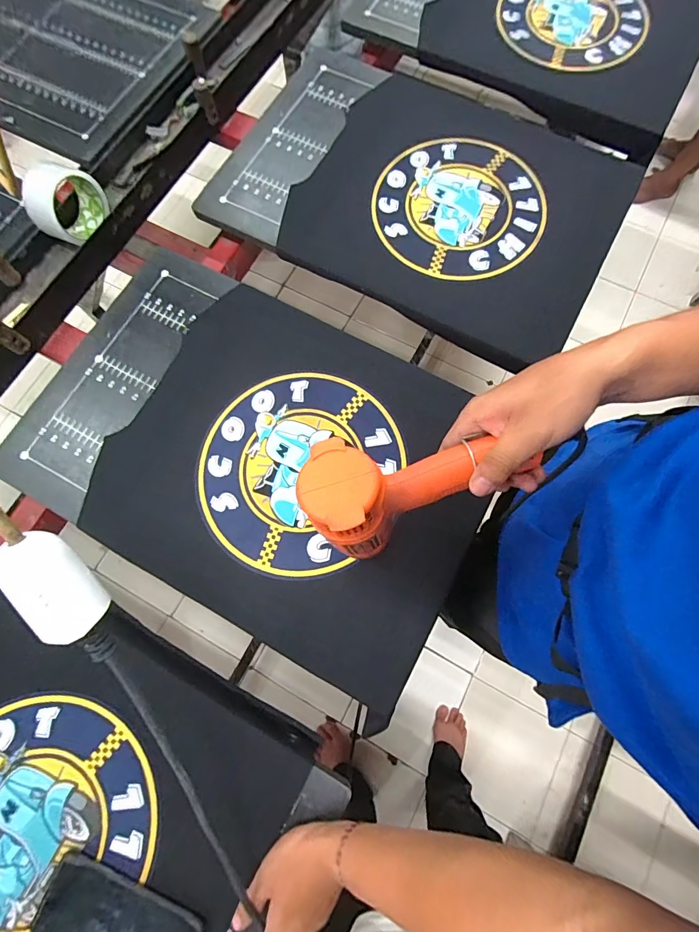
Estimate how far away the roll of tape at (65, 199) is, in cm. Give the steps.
Opposite edges: (22, 203), (109, 204)
True size ≈ 12.7 cm
Size in pixels = √((109 − 22)² + (204 − 203)²) = 87 px
Focal length ≈ 400 px
Distance = focal length × true size / size in pixels = 400 × 12.7 / 87 = 58.4 cm
